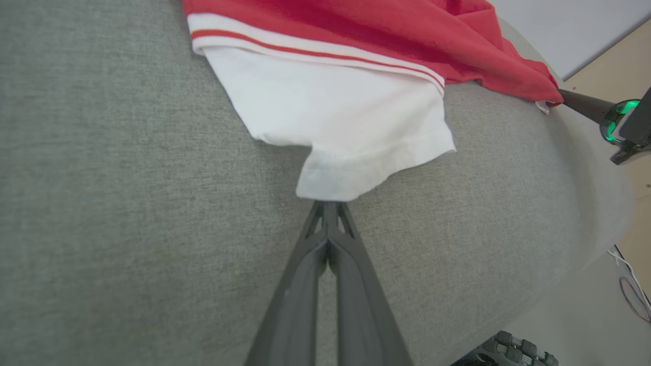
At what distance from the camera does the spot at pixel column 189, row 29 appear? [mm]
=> 107 millimetres
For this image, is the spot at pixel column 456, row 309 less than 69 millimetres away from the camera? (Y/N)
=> N
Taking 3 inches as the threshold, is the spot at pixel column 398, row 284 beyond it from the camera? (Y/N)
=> Y
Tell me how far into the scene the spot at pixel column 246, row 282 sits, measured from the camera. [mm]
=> 92 millimetres
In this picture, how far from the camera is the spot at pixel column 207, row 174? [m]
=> 0.095 metres
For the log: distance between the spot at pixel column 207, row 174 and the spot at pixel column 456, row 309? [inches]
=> 5.8 inches
